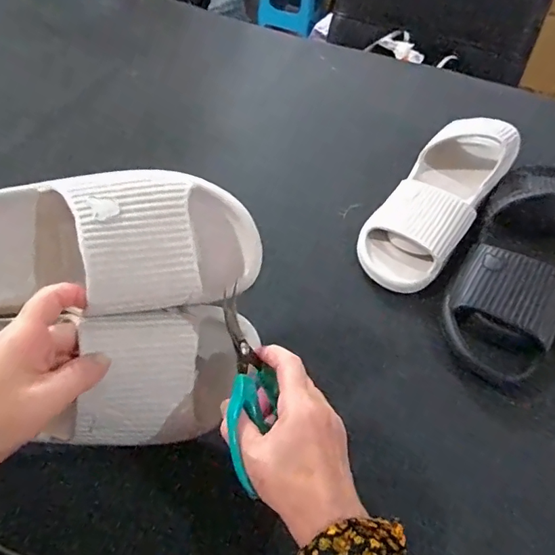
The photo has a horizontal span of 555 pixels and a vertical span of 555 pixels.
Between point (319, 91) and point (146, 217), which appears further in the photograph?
point (319, 91)

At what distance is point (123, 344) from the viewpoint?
34.2 cm

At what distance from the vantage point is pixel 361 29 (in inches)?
51.68

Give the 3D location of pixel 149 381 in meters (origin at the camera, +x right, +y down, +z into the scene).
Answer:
(-0.098, 0.079, 0.356)

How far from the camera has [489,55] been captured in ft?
4.069

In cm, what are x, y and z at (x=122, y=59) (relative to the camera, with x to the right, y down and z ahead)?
(-28.4, -39.9, 85.1)

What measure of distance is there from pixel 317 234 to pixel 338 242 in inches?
1.18

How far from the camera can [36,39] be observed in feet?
2.763

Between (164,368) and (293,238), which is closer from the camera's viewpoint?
(164,368)

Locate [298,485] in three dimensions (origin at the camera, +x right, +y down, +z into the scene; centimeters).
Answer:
(1.4, 13.7, 30.5)

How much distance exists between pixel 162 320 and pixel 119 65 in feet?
2.164

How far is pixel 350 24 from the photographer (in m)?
1.306

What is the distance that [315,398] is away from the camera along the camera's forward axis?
0.332 m

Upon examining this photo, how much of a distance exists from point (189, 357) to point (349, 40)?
49.24 inches

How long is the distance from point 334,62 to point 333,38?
0.478 meters

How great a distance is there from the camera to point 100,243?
0.326 m

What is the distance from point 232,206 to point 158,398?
0.166m

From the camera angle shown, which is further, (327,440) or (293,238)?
(293,238)

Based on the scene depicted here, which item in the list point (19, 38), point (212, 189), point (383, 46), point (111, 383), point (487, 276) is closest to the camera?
point (111, 383)

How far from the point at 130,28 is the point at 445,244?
2.490ft

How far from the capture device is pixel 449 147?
1.989 ft

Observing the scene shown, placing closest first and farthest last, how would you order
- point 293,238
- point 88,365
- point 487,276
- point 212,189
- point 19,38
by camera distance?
point 88,365
point 212,189
point 487,276
point 293,238
point 19,38

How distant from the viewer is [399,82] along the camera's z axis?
2.955ft
